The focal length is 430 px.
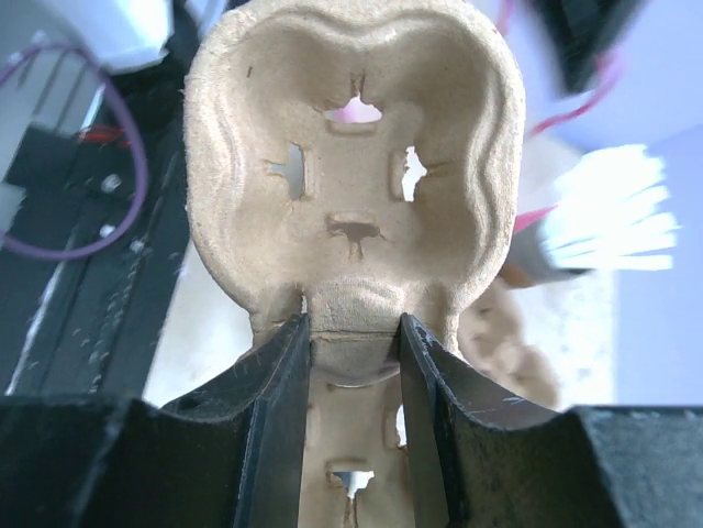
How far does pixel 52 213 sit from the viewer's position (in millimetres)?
404

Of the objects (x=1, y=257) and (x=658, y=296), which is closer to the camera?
(x=1, y=257)

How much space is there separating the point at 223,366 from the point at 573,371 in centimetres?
53.7

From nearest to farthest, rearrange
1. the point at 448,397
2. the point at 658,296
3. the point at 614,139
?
the point at 448,397 < the point at 658,296 < the point at 614,139

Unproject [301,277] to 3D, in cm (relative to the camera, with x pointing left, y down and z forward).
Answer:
(2.0, 0.2, 15.1)

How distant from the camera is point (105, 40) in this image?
312mm

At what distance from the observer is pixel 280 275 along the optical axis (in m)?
0.151

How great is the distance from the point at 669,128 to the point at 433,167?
2.629 ft

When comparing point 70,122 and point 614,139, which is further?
point 614,139

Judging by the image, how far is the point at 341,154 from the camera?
0.160 metres

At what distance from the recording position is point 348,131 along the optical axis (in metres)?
0.158

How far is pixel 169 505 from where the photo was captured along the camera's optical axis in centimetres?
4.6

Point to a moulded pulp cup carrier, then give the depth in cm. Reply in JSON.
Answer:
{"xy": [352, 143], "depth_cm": 15.9}

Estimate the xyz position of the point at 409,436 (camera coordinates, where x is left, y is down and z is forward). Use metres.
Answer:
(-0.014, 0.047, 0.123)

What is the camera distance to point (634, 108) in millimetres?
701

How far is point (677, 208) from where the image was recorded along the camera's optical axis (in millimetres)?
719

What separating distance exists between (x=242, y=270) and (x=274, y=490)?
7.8 centimetres

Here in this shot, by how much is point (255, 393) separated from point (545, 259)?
1.528 ft
